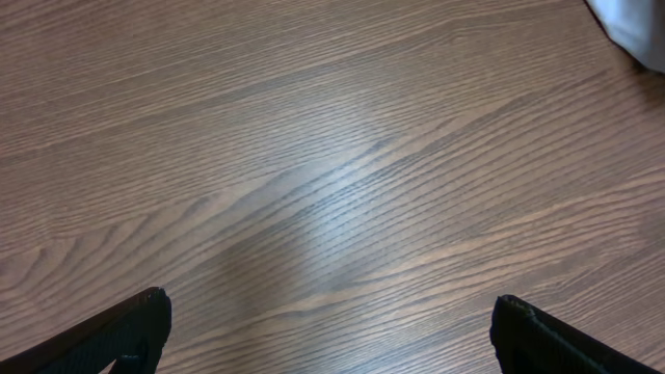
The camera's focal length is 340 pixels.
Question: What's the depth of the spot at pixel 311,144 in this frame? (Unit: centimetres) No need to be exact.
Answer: 33 centimetres.

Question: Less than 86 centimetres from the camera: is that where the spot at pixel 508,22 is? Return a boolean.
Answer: True

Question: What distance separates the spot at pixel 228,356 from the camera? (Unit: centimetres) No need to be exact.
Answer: 30 centimetres.

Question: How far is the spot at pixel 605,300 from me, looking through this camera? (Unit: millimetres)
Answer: 339 millimetres.

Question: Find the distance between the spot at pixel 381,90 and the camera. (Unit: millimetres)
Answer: 346 millimetres.

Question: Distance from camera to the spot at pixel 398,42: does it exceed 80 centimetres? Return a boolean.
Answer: False

